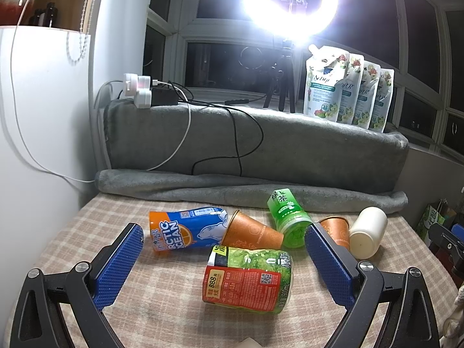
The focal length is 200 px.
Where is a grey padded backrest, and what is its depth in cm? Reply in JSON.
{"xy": [302, 150], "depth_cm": 41.9}
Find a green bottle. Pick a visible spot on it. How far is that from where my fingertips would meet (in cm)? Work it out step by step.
Where the fingertips would meet: at (223, 219), depth ≈ 13.1 cm
Green bottle: at (292, 220), depth ≈ 30.3 cm
Ahead = object depth - fingertip depth = 30.3 - 13.1 = 17.2 cm
Right of the fingertips ≈ 11.0 cm
Down from the fingertips ≈ 5.2 cm
Total distance = √(ahead² + right² + down²) = √(17.2² + 11.0² + 5.2²) = 21.1 cm
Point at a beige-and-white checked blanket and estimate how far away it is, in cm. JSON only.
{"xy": [158, 315], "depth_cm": 18.7}
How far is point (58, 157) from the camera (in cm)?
32.3
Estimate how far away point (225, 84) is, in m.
1.13
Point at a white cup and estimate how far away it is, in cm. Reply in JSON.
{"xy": [367, 230], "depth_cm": 26.2}
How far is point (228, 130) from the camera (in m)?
0.41
